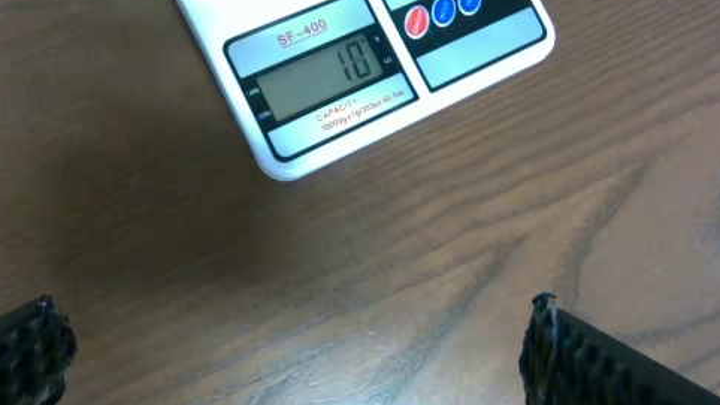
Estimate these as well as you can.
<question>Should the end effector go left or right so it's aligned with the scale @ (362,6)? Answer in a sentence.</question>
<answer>To bring the tool in line with the scale @ (362,6), nudge it right.</answer>
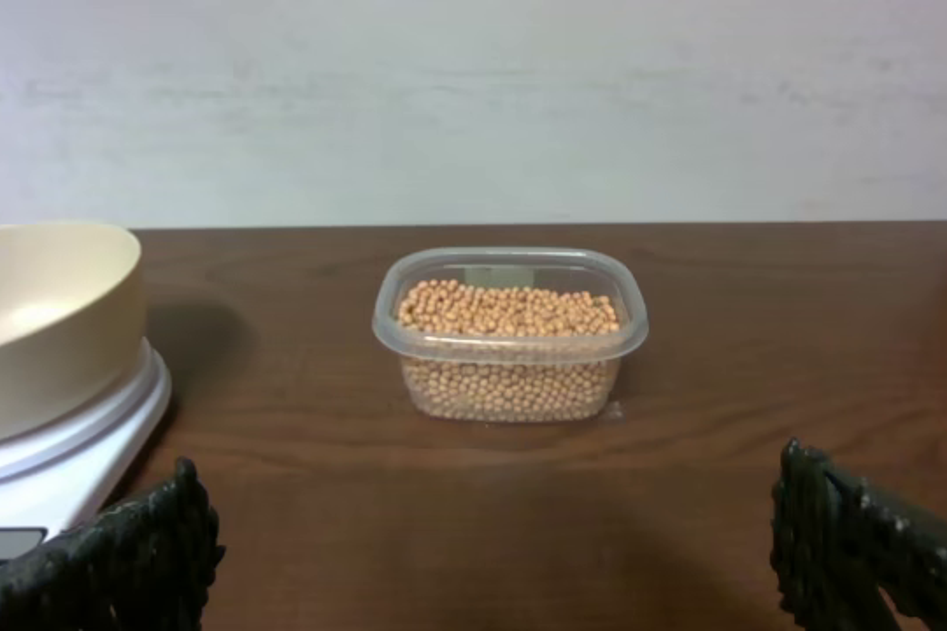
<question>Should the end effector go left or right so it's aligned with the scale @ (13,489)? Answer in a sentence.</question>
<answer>To bring the tool in line with the scale @ (13,489), nudge it left.</answer>
